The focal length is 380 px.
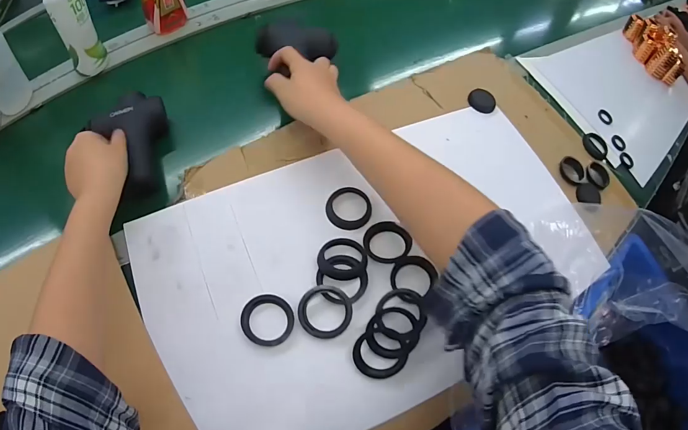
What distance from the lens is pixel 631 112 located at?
557mm

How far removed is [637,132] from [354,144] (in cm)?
57.0

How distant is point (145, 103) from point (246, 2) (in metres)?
0.305

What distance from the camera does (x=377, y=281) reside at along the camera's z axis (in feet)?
1.216

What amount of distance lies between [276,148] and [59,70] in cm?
41.2

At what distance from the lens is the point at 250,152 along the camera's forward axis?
1.436ft

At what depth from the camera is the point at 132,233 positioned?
1.236 ft

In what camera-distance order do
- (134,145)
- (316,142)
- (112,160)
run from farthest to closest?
(316,142), (134,145), (112,160)

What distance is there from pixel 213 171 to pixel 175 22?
1.023 feet

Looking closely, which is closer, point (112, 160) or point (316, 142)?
point (112, 160)

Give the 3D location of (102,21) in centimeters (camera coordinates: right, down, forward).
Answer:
(-49.2, -39.0, 58.8)

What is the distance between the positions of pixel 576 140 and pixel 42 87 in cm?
86.6

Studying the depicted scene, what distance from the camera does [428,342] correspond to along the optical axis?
13.48 inches

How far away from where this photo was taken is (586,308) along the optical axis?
0.377m

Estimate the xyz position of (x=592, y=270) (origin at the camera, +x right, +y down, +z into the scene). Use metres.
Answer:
(0.306, 0.074, 0.394)

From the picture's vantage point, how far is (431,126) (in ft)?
1.576

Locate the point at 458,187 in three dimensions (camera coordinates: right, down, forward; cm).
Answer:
(9.2, -2.1, 29.6)

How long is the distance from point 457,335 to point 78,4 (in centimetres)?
59.8

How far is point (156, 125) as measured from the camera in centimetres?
41.9

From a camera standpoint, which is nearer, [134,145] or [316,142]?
[134,145]

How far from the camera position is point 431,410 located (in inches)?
12.45

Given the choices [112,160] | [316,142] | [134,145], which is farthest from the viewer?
[316,142]
